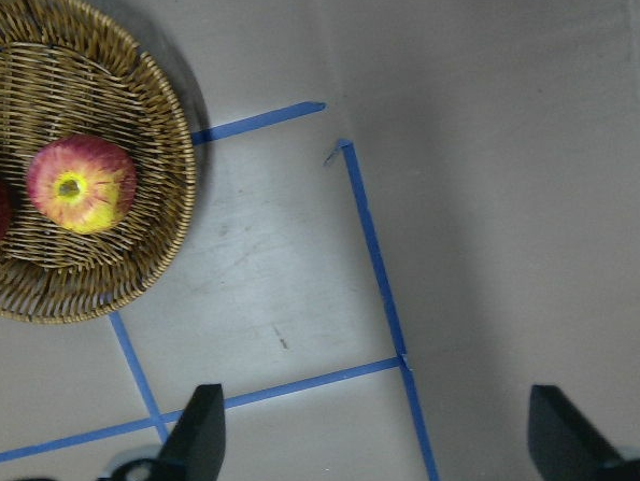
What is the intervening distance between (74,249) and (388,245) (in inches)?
10.28

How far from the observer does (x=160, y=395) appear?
468 mm

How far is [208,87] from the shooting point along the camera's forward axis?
38.9 centimetres

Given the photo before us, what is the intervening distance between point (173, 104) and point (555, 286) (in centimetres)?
34.7

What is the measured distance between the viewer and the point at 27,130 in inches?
15.50

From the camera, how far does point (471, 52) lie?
37.9 cm

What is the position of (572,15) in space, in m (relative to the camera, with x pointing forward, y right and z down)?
(0.371, 0.190, -0.169)

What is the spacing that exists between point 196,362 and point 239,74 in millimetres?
253

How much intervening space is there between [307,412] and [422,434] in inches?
4.40

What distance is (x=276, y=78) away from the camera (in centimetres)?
38.6

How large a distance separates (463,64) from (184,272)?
0.283 meters

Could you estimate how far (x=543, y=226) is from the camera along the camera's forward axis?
0.420 meters

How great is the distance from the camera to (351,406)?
46.9 centimetres

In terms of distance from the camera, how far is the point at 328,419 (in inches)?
18.64

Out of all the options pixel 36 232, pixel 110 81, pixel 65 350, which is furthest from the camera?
pixel 65 350

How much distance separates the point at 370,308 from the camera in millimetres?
441

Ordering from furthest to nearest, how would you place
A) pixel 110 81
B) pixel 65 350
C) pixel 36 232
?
pixel 65 350 > pixel 36 232 > pixel 110 81

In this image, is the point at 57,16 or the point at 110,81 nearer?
the point at 57,16

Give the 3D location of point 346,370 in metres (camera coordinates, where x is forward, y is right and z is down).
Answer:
(0.459, 0.025, 0.119)

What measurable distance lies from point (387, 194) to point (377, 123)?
58 millimetres

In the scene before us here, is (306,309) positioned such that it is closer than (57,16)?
No

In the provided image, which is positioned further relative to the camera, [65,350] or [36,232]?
[65,350]

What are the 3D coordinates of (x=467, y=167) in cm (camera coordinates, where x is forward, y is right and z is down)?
(40.5, 12.0, -5.9)
